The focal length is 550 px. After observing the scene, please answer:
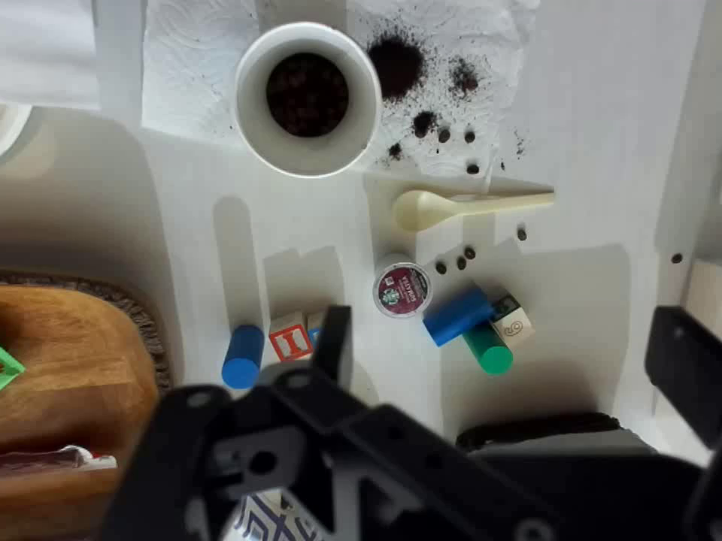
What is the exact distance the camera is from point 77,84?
39.2 centimetres

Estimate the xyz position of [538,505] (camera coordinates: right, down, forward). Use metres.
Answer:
(0.024, 0.031, 0.072)

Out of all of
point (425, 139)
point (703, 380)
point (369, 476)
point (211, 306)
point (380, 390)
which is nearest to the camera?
point (369, 476)

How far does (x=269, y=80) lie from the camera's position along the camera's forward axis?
1.338ft

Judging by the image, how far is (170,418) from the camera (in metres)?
0.10

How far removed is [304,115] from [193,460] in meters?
0.36

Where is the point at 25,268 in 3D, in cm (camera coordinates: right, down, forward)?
(-26.8, -0.1, 46.1)

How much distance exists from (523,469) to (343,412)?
0.110 feet

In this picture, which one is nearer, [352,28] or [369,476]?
[369,476]

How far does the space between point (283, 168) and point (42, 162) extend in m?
0.22

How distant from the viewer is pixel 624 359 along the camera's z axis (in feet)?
1.77

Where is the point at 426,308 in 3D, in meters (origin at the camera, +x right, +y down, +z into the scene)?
(0.060, 0.035, 0.501)

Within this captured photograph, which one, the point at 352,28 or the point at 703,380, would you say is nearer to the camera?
the point at 703,380

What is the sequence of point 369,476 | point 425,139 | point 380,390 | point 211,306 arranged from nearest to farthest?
1. point 369,476
2. point 425,139
3. point 211,306
4. point 380,390

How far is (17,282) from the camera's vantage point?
404 millimetres

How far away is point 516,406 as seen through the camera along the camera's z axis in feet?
1.79

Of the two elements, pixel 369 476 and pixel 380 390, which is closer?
pixel 369 476

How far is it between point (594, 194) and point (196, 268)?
0.35 metres

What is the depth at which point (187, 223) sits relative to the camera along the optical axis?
18.08 inches

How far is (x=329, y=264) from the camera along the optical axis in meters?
0.48

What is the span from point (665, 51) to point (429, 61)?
0.652ft

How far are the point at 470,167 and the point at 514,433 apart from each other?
26.1cm

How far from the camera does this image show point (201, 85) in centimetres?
42.3
